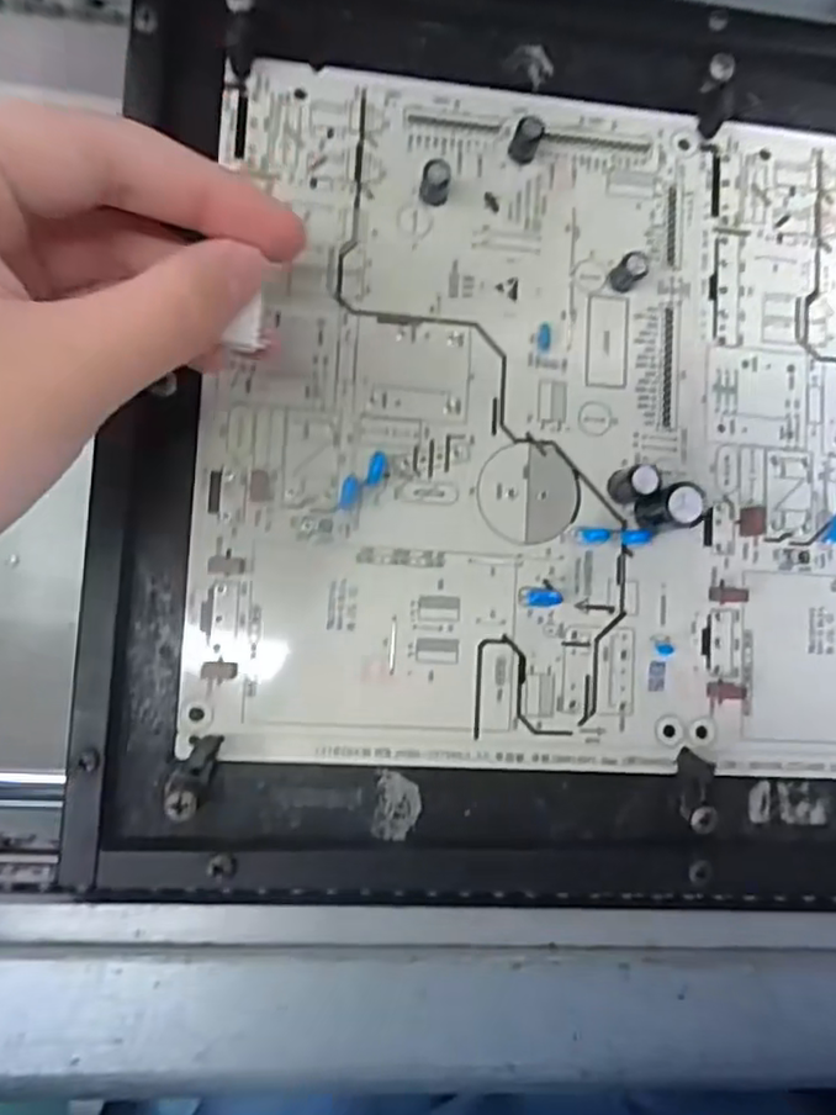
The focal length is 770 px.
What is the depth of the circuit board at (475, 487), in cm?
21.6
